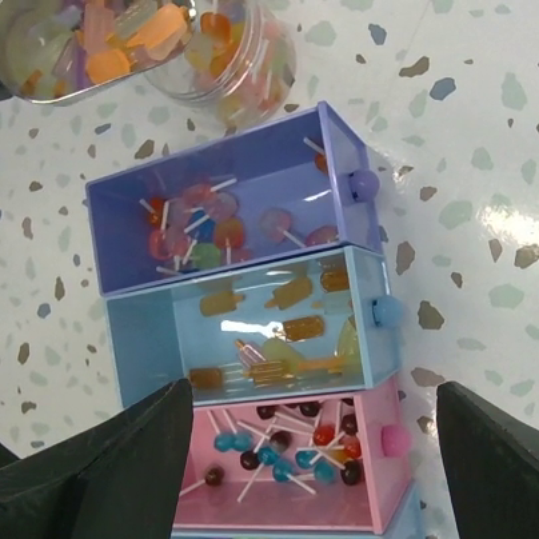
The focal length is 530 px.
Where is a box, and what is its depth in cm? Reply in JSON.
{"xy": [270, 160], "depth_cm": 33.6}
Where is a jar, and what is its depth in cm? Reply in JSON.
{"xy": [234, 70], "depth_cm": 31.1}
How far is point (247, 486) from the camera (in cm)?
34.7
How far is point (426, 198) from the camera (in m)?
0.326
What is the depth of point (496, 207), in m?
0.311
